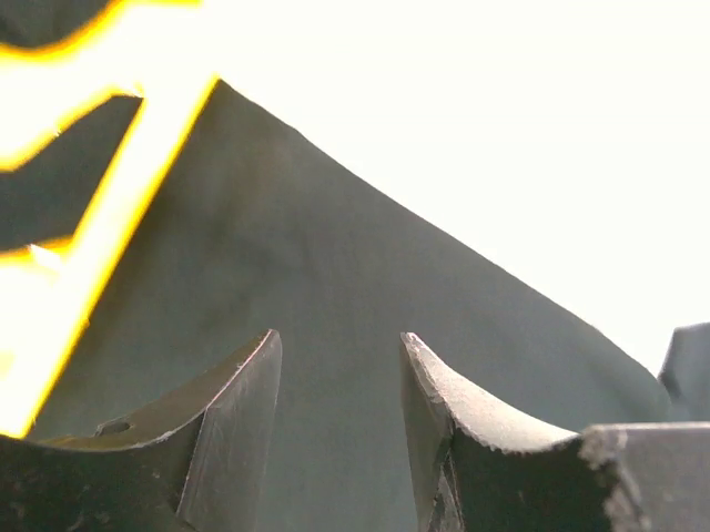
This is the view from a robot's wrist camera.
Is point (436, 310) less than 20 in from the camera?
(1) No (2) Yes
(2)
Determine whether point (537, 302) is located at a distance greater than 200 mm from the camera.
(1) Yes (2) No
(1)
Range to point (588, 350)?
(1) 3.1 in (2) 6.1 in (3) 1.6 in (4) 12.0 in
(4)
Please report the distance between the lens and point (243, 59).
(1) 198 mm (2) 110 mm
(1)
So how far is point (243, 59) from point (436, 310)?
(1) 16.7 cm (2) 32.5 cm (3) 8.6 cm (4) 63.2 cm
(1)
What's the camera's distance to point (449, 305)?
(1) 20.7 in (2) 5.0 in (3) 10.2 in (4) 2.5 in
(3)
